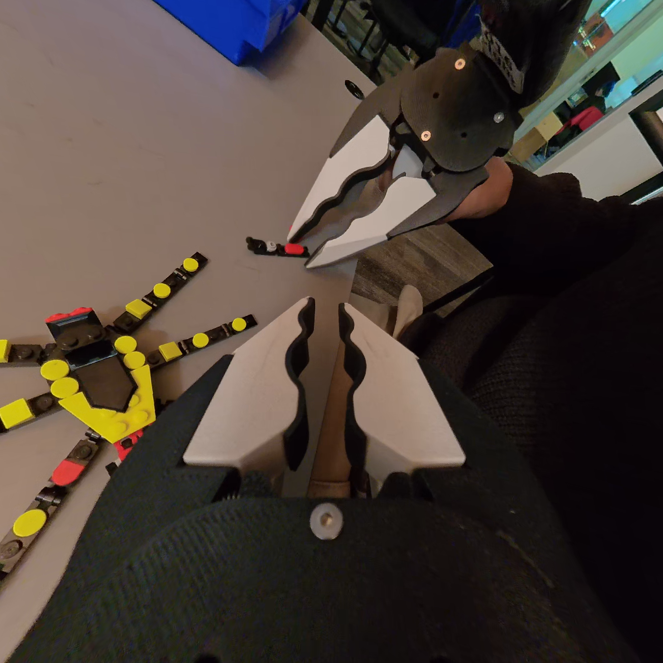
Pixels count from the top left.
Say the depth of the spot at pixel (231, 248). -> 195 millimetres
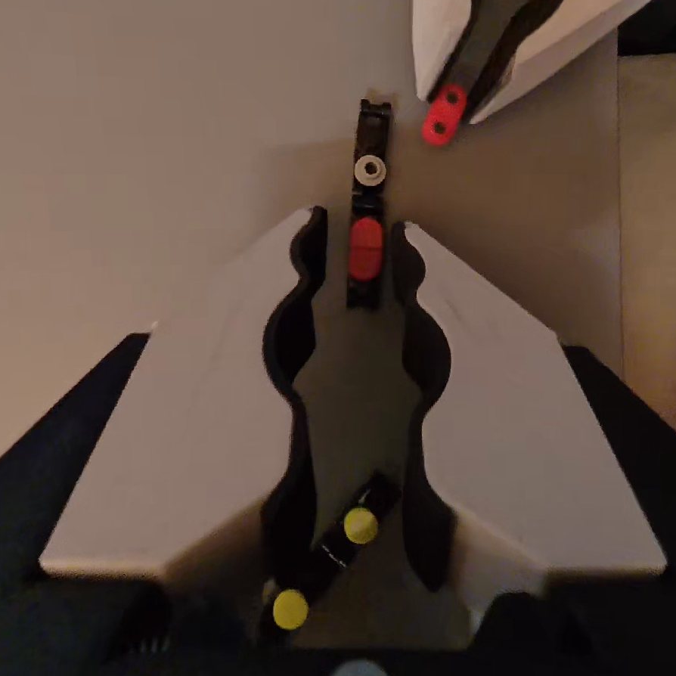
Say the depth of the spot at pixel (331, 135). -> 156 millimetres
